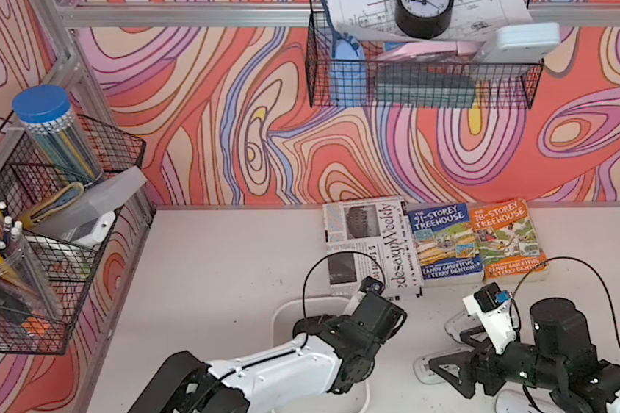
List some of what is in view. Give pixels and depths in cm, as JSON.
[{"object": "blue treehouse book", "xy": [444, 237], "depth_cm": 113.9}, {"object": "blue lid pencil jar", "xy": [67, 148], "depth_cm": 74.7}]
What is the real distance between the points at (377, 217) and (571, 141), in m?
0.444
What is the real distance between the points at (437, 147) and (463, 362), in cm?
56.5
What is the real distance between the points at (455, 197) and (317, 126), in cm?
36.0
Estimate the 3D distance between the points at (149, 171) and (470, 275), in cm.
72.5
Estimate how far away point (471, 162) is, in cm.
118.4
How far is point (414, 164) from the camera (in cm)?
118.5
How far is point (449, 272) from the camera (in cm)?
107.5
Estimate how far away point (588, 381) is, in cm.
65.2
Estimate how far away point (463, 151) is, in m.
1.160
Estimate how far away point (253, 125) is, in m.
1.107
